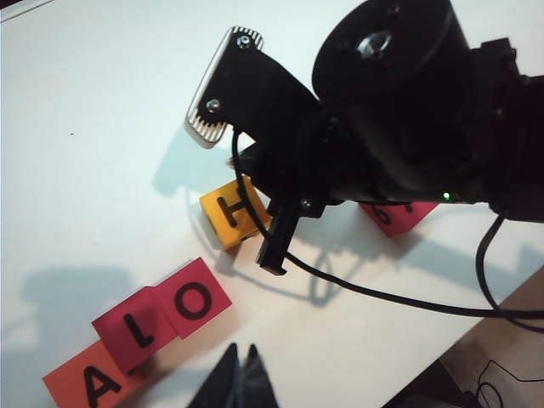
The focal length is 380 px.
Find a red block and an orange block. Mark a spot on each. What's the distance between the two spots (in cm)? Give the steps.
Red block: pixel (191, 297), depth: about 33.6 cm
Orange block: pixel (89, 380), depth: about 31.0 cm
Gap in the image plane: about 9.7 cm
Depth gap = 33.6 - 31.0 = 2.6 cm
Total distance = sqrt(gap in the image plane^2 + depth gap^2) = sqrt(9.7^2 + 2.6^2) = 10.0 cm
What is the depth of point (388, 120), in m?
0.160
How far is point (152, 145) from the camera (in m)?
0.412
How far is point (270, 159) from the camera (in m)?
0.275
